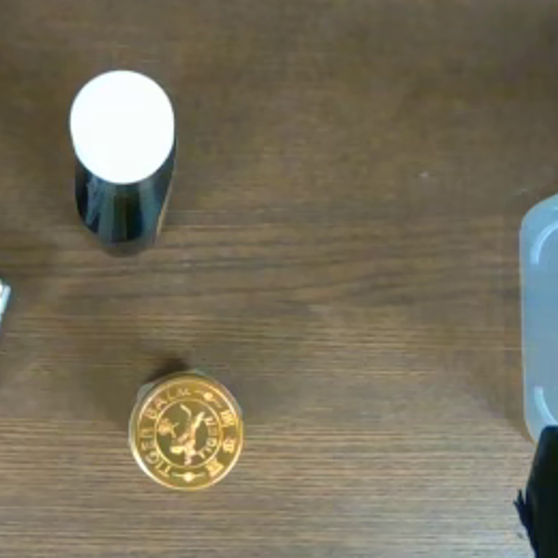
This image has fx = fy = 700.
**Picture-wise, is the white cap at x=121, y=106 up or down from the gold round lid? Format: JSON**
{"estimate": "up"}

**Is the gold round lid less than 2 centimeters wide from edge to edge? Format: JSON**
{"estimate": false}

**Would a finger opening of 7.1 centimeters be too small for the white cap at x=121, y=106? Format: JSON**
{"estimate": false}

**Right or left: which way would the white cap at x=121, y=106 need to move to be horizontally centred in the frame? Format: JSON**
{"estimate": "right"}

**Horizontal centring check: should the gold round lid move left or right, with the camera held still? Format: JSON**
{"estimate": "right"}

